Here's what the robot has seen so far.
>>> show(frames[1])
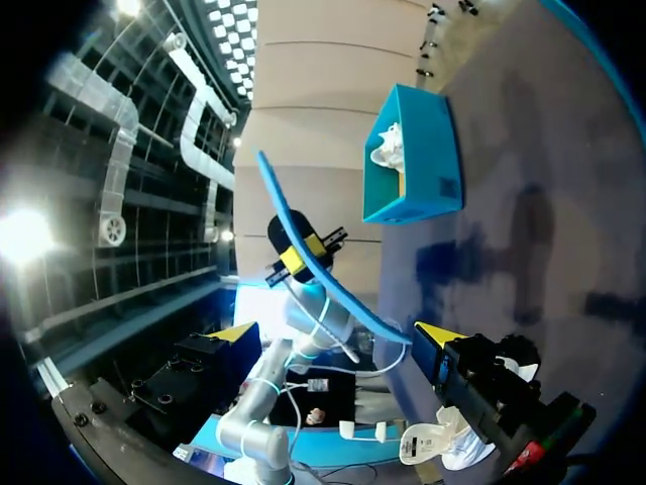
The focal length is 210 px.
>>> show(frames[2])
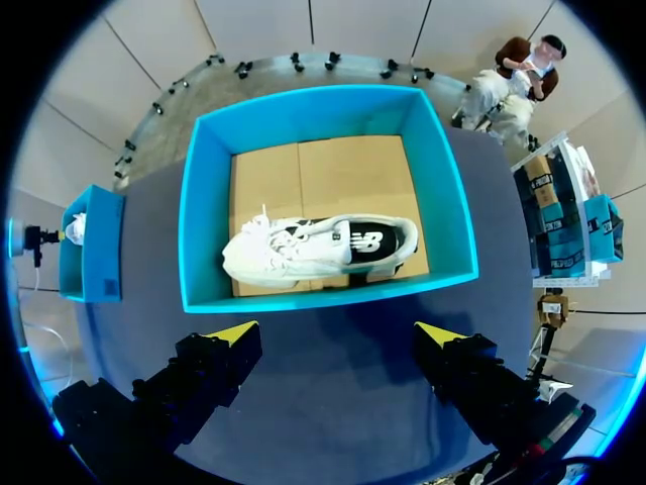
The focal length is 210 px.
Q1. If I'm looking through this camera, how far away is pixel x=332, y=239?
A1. It's about 0.26 m away.

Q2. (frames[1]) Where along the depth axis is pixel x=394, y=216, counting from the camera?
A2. About 0.57 m from the camera.

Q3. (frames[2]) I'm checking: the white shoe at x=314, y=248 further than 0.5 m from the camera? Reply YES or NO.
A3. NO

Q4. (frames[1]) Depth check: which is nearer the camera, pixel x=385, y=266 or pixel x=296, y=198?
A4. Pixel x=385, y=266 is nearer.

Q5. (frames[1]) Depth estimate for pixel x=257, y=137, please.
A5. 1.75 m from the camera.

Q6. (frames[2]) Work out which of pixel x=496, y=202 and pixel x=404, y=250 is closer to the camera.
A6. Should be pixel x=404, y=250.

